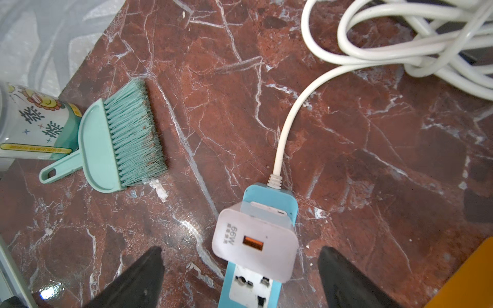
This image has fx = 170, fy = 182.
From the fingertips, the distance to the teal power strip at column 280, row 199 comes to 2.7 in.
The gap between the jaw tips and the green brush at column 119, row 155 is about 8.1 in.
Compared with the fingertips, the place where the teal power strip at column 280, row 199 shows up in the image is higher.
